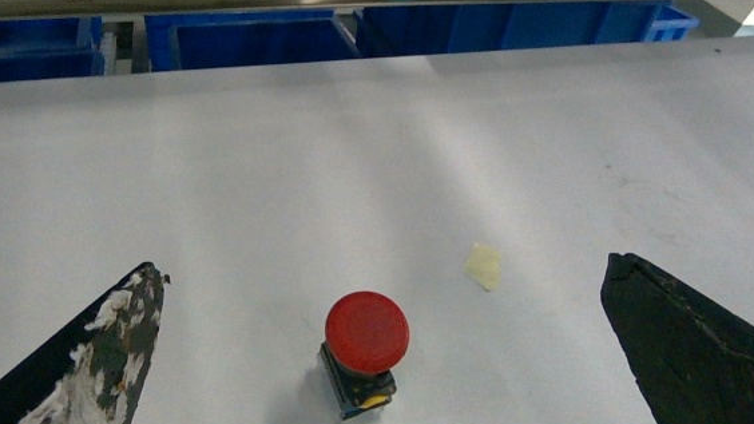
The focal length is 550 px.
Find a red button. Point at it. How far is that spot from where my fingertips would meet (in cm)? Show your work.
Where the fingertips would meet: pixel (391, 280), depth ≈ 10.0 cm
Red button: pixel (366, 332), depth ≈ 24.1 cm
Ahead = object depth - fingertip depth = 24.1 - 10.0 = 14.1 cm
Right of the fingertips ≈ 0.1 cm
Down from the fingertips ≈ 5.5 cm
Total distance = √(ahead² + right² + down²) = √(14.1² + 0.1² + 5.5²) = 15.1 cm
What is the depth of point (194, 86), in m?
0.456
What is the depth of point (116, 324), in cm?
8.1
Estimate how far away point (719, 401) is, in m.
0.078
